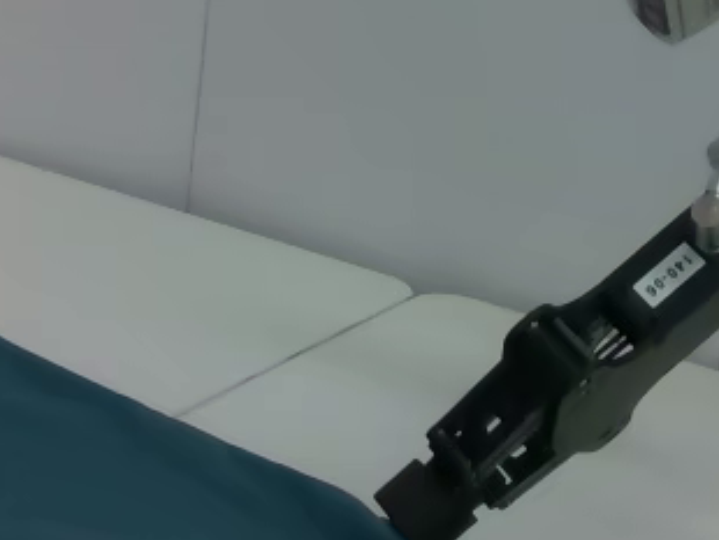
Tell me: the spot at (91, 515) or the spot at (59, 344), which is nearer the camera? the spot at (91, 515)
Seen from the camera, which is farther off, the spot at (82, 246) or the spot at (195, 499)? the spot at (82, 246)
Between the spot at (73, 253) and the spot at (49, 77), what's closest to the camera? the spot at (73, 253)
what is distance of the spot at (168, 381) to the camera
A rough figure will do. 0.68 m
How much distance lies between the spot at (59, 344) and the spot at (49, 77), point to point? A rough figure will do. 0.35 m
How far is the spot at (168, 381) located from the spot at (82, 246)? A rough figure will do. 0.20 m
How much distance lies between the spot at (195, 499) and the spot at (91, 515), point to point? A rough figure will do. 0.04 m
